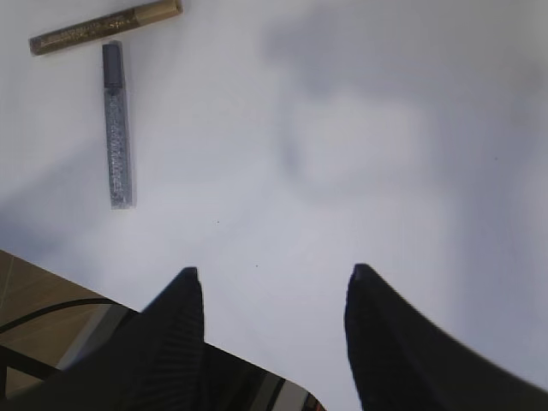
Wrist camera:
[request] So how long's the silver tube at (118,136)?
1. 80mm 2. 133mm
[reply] 2.
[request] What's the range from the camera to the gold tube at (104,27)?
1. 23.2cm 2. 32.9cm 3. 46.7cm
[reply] 2.
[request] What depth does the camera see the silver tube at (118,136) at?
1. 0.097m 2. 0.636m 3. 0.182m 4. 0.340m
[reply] 4.
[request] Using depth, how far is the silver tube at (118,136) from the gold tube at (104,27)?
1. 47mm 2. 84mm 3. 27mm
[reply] 2.
